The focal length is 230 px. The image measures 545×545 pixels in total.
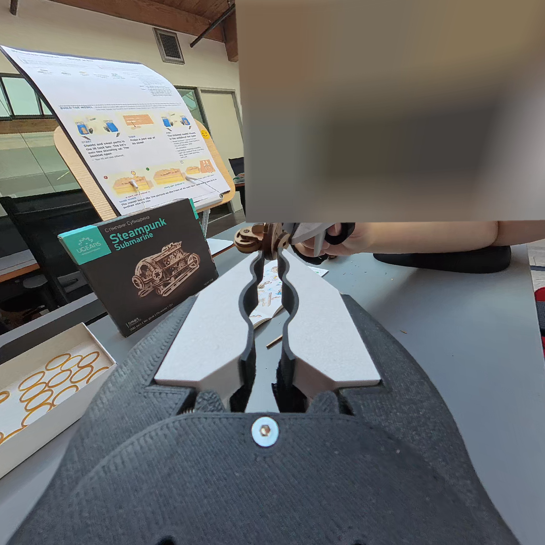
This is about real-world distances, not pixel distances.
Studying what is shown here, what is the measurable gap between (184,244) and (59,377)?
257 millimetres

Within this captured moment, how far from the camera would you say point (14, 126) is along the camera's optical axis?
2862 mm

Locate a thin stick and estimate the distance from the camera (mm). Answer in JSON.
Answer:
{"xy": [274, 342], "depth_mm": 286}

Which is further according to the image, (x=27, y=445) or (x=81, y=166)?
(x=81, y=166)

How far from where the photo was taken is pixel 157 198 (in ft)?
1.690

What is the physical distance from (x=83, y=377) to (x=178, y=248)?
0.225 metres

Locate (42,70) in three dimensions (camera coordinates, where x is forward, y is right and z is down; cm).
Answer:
(44.3, -44.6, -39.2)

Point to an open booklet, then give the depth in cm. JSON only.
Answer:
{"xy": [268, 295], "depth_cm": 37.5}

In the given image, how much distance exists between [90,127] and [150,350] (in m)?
0.589

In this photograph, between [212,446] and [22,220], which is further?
[22,220]

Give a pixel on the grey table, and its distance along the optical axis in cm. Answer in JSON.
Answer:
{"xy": [427, 339], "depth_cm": 24.7}

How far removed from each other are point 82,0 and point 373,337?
17.002 ft

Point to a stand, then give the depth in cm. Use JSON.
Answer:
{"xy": [225, 197], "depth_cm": 62.6}

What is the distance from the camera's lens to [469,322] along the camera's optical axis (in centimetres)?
25.5

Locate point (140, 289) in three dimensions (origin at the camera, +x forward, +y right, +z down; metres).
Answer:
(0.369, -0.213, 0.028)

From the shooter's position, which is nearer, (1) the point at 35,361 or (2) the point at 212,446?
(2) the point at 212,446

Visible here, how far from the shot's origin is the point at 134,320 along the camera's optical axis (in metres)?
0.371

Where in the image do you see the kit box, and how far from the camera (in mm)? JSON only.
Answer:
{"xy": [141, 265], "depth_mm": 364}

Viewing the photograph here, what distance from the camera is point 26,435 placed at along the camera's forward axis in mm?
214

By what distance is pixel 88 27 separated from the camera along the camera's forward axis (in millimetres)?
3046

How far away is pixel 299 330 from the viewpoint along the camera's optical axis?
0.260 feet

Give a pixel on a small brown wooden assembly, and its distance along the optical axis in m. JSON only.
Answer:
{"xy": [259, 240], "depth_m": 0.149}

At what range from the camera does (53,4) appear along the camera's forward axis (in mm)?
2792
